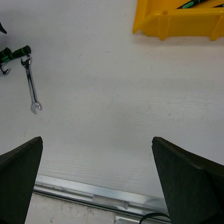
Measured at the fingertips, my distance to the screwdriver at (8, 54) is 406mm.
The forward offset of the tray at (171, 23) from the gripper's fingertips along the gripper's pointing direction is 234mm.
The lateral correction needed for the tray at (171, 23) is to the right.
